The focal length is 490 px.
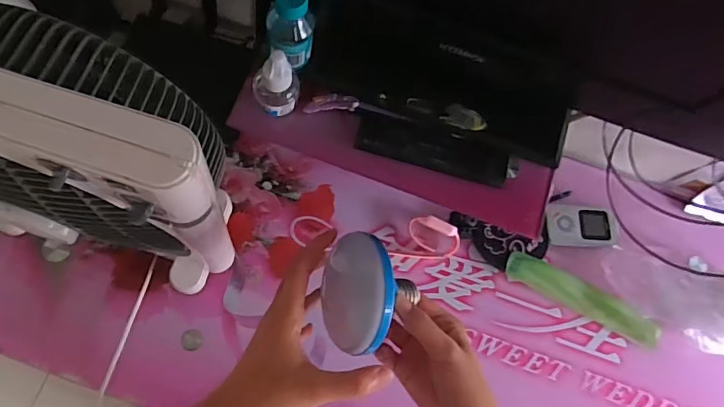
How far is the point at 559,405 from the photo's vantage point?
25.93 inches

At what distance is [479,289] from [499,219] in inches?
7.95

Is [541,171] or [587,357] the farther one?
[587,357]

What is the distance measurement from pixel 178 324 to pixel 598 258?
22.25 inches

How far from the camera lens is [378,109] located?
0.49 metres

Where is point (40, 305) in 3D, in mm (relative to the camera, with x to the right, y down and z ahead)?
(-407, 130, 573)

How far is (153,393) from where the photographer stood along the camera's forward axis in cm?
57.2

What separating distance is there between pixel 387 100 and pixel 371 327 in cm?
24.2

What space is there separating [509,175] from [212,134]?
0.976ft

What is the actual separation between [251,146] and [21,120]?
41.1 centimetres

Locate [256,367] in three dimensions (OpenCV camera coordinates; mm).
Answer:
(-74, 113, 333)

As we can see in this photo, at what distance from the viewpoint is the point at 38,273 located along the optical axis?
585mm

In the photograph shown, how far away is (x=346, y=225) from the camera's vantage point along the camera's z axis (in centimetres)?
67.7

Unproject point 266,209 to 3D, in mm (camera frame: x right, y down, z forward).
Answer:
(-132, 8, 655)

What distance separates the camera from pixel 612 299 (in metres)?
0.67

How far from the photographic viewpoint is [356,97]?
496 millimetres

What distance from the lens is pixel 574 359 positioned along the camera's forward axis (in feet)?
2.22

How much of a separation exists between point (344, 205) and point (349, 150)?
18.3 centimetres

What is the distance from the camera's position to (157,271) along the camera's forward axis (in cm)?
59.6

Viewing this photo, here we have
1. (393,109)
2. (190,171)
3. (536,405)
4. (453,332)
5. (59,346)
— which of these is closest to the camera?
(190,171)

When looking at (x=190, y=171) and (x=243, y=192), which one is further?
(x=243, y=192)

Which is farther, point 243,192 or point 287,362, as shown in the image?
point 243,192

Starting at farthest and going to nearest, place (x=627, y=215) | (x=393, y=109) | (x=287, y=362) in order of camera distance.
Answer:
(x=627, y=215) > (x=393, y=109) > (x=287, y=362)
